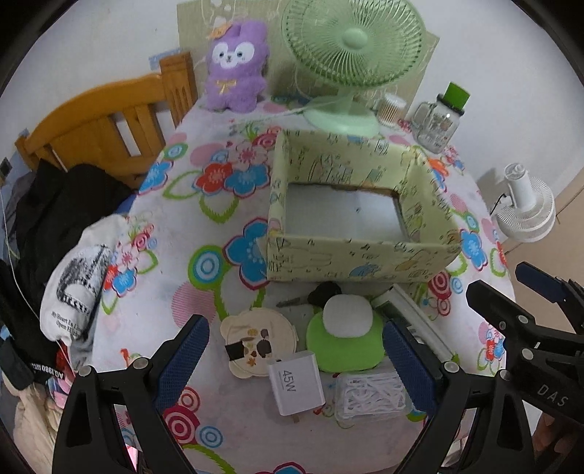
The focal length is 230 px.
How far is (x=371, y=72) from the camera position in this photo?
24.3cm

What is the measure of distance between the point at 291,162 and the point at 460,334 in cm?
34.6

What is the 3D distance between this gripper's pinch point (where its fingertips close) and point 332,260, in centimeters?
8.1

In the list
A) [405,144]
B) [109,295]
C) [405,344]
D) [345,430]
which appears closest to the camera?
[405,344]

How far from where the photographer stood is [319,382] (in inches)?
7.56

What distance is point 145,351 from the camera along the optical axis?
205 millimetres

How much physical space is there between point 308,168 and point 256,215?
0.094m

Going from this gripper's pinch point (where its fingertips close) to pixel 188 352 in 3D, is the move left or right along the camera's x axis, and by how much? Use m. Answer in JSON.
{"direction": "left", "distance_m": 0.048}

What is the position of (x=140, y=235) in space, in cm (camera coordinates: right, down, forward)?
(-22.0, -2.7, 26.5)

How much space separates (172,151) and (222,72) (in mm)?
196

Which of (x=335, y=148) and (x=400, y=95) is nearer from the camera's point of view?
(x=335, y=148)

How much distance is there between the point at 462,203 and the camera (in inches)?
14.57

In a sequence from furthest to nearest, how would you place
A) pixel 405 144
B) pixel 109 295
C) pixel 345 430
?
1. pixel 405 144
2. pixel 109 295
3. pixel 345 430

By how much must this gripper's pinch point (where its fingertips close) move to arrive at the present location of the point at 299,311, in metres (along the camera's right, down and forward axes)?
(0.006, 0.030, 0.119)

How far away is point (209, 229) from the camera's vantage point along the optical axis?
282mm

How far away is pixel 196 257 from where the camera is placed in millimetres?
264

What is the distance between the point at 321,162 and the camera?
0.890 ft

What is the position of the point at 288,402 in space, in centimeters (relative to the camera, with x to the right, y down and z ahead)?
(-0.5, 13.9, 17.8)

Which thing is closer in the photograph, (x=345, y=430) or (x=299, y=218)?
(x=345, y=430)

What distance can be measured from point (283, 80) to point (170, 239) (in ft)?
1.523

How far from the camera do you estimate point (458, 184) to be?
15.67 inches

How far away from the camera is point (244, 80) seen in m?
0.350

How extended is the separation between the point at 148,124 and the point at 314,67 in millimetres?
501

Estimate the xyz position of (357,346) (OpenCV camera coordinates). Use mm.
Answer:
(70, 103, 230)

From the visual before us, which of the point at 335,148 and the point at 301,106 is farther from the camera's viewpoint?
the point at 301,106

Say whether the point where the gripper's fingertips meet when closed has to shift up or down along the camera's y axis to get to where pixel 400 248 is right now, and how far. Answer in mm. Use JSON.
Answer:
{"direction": "up", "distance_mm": 40}

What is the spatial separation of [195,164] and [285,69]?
0.335m
